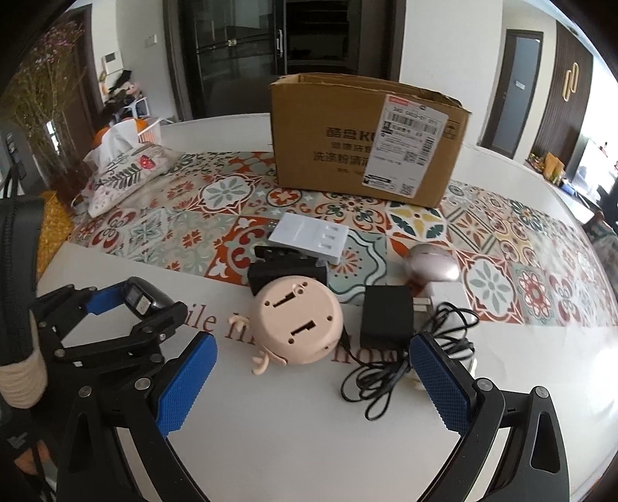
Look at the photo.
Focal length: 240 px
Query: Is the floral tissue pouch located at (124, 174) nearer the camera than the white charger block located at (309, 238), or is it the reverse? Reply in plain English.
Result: Should be the white charger block.
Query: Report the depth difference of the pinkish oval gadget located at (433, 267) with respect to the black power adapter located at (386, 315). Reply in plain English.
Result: I'd say 34 mm.
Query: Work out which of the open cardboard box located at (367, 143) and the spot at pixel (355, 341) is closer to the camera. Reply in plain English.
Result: That would be the spot at pixel (355, 341).
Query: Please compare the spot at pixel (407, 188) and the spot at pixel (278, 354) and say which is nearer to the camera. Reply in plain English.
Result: The spot at pixel (278, 354) is in front.
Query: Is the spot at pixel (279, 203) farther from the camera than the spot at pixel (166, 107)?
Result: no
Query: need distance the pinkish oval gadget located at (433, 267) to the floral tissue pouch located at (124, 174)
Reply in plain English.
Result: Estimated: 504 mm.
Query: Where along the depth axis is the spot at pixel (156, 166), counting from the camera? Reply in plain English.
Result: About 359 mm.
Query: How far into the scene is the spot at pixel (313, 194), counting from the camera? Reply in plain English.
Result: About 318 mm from the camera.
